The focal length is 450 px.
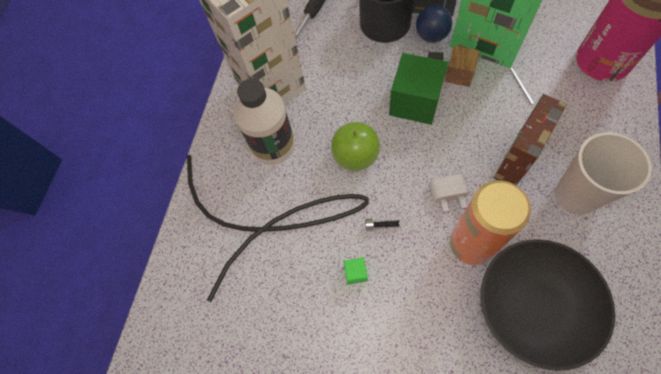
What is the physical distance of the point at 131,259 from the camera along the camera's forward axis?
5.010 ft

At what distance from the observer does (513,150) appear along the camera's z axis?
497 mm

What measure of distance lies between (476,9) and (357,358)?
0.445 metres

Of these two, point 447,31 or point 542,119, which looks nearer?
point 542,119

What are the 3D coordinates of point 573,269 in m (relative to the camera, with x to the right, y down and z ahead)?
(0.268, 0.092, 0.502)

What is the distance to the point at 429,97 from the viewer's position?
0.553 metres

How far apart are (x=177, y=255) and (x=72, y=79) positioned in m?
1.623

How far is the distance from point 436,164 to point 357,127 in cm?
11.8

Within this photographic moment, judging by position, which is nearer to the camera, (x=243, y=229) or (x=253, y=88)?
(x=253, y=88)

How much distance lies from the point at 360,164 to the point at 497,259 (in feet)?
0.622

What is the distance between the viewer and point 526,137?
0.493 m

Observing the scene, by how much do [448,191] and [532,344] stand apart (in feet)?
0.621

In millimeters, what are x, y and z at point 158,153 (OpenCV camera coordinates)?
(-635, -122, 1676)

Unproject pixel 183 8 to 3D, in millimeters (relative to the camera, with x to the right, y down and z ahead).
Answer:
(-628, -761, 1940)

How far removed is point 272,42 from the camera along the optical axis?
0.524m

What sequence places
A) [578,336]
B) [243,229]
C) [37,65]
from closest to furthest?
[578,336], [243,229], [37,65]

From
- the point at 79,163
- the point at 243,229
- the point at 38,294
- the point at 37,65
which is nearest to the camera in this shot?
the point at 243,229

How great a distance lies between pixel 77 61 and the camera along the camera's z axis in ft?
6.146

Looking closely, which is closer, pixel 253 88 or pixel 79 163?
pixel 253 88

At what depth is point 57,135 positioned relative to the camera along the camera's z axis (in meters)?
1.743

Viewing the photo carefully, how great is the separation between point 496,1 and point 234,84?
0.363 metres

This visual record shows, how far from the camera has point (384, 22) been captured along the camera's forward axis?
0.625 m

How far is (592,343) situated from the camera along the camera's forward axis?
0.468 m
